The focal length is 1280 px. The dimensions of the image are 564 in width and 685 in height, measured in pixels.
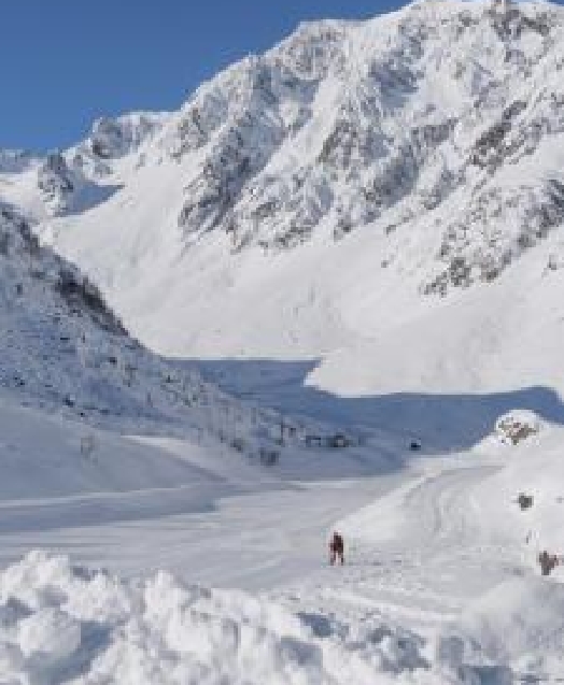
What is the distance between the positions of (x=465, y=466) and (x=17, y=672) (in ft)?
194

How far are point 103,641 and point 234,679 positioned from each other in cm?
157

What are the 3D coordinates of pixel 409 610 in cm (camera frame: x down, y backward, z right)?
(487, -2333, 232)

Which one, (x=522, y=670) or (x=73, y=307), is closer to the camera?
(x=522, y=670)

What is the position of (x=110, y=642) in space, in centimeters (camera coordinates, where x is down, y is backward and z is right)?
(311, -1327, -178)

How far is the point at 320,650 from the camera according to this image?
12.6 m

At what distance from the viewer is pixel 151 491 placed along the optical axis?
1965 inches

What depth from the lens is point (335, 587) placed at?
88.9 ft

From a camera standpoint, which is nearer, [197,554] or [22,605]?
[22,605]

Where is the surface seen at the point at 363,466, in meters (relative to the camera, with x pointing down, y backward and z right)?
(7.08, -73.38, 4.65)

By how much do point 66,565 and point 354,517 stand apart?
29.2m

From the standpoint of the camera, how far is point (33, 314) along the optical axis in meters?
69.1

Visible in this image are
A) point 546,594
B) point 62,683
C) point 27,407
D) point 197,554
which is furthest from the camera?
point 27,407

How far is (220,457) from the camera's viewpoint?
60.0 metres

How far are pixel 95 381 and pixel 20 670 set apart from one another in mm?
54008

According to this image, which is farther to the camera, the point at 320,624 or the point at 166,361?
the point at 166,361

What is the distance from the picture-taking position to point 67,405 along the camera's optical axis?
206 feet

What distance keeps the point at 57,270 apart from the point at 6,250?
5282 millimetres

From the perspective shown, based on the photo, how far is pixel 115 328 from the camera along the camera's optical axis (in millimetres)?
78125

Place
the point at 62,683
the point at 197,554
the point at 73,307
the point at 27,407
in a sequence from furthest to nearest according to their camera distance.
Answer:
the point at 73,307 > the point at 27,407 > the point at 197,554 > the point at 62,683

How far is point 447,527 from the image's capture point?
4128 cm

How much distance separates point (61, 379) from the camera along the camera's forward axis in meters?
65.4

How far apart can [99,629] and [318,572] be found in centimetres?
1886
